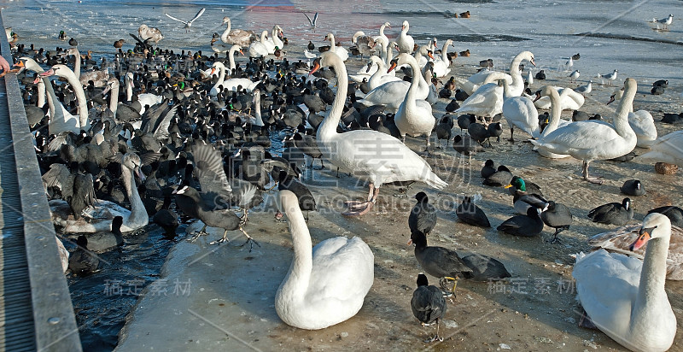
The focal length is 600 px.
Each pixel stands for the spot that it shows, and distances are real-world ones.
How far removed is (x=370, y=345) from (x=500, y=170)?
14.7ft

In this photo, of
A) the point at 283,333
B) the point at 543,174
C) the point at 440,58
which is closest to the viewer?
the point at 283,333

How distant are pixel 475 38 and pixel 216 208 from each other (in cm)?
2187

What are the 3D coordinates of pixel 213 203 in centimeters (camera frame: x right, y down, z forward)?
(-149, 32, 702)

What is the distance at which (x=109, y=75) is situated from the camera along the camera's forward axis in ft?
54.4

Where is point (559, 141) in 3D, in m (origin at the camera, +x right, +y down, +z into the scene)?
(3.24, -0.51, 8.93)

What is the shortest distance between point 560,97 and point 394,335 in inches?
276

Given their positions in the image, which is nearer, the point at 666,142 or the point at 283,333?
the point at 283,333

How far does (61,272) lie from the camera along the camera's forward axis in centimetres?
491

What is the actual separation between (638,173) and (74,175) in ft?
26.3

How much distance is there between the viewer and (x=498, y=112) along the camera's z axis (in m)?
11.8

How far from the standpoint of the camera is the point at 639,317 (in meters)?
4.62

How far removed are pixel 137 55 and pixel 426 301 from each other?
17.5 metres

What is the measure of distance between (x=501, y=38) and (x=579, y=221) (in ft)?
65.7

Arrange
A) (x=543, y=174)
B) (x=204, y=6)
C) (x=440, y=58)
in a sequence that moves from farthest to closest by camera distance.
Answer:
(x=204, y=6)
(x=440, y=58)
(x=543, y=174)

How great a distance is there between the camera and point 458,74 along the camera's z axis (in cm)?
1816

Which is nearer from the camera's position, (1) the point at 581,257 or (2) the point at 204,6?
(1) the point at 581,257

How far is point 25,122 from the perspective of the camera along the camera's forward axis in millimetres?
8969

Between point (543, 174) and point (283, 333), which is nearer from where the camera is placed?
point (283, 333)

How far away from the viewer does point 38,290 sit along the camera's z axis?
4.62 m

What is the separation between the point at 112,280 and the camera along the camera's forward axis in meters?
6.03

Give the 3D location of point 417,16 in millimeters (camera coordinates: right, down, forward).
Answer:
(4506, -9389, 35500)

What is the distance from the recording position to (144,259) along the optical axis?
6543mm
